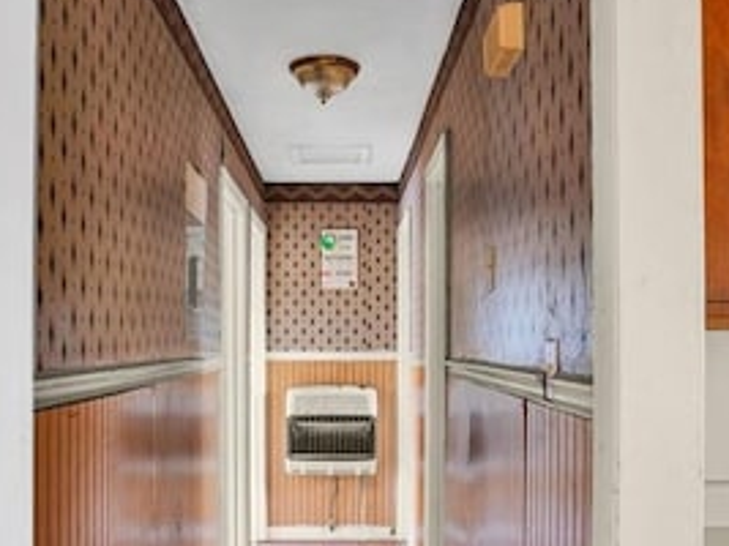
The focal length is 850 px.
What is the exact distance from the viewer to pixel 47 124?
4.65 ft

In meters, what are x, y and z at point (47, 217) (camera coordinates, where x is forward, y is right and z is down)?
(1.39, -0.52, -0.09)

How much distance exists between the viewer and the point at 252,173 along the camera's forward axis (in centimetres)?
450

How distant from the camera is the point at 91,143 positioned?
66.6 inches

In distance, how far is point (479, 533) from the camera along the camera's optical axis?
2.29 meters

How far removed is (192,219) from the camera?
2.83 metres

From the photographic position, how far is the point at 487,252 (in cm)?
222

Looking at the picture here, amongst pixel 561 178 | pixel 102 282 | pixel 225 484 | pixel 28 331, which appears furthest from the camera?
pixel 225 484

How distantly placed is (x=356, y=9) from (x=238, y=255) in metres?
1.92

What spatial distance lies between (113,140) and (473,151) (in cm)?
101

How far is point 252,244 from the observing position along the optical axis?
469cm

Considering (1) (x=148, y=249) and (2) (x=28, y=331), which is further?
(1) (x=148, y=249)

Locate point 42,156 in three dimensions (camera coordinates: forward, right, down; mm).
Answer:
(1381, -523, -185)

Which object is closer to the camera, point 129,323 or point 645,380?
point 645,380

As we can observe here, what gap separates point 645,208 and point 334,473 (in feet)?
13.5

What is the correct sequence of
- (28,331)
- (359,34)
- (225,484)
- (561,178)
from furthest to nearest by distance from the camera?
1. (225,484)
2. (359,34)
3. (561,178)
4. (28,331)

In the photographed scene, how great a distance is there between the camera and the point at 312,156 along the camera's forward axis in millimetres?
4387

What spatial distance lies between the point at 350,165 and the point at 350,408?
1.39 metres

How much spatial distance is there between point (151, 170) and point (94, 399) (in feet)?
2.73

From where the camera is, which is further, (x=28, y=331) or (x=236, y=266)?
(x=236, y=266)

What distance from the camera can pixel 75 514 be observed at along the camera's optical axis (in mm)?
1445

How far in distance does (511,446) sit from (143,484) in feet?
2.87

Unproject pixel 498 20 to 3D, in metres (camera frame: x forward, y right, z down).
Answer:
(1.74, 0.26, -0.49)
